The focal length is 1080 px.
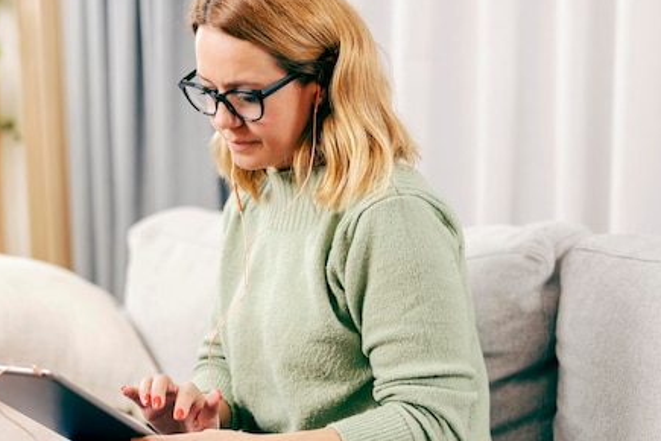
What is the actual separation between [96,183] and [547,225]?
4.93ft

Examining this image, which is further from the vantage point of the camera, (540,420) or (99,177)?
(99,177)

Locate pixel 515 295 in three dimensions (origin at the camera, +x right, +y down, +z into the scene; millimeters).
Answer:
(264, 107, 1546)

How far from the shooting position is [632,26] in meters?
1.90

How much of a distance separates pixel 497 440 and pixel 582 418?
0.15m

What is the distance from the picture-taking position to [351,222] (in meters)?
1.26

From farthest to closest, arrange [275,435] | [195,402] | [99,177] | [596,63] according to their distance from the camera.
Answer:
[99,177] → [596,63] → [195,402] → [275,435]

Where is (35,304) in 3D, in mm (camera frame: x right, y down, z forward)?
(-511, 146, 1847)

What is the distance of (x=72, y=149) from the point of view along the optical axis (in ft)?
9.45

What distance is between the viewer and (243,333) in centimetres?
141

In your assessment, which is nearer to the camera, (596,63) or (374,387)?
(374,387)

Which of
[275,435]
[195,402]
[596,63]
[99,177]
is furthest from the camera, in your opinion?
[99,177]

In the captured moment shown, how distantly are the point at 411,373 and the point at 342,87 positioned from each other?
36cm

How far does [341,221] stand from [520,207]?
919 millimetres

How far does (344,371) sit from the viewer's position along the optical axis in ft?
4.28

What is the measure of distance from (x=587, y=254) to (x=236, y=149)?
53cm

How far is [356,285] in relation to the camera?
1246 mm

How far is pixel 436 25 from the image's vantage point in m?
2.21

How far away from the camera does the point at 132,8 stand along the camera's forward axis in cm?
266

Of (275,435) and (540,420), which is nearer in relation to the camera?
(275,435)

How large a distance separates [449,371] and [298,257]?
28 centimetres

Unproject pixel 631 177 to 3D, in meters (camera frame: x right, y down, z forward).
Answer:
(0.53, -0.08, 1.92)

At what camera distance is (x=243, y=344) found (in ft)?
4.64
